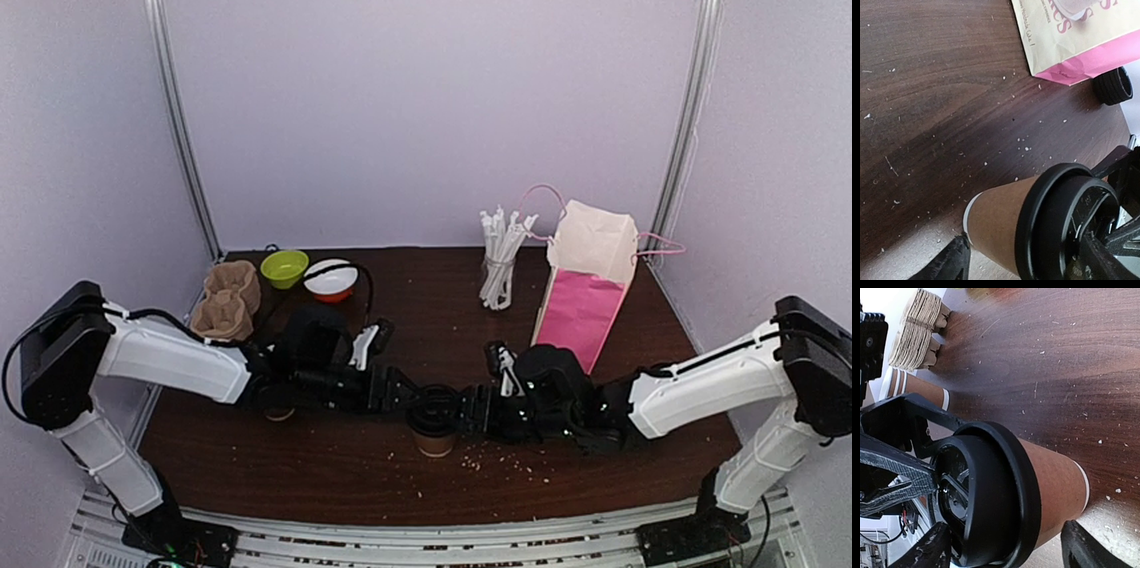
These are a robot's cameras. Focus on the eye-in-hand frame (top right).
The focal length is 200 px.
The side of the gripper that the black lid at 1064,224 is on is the right.
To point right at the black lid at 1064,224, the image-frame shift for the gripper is up.
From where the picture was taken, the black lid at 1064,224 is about 3 in away.
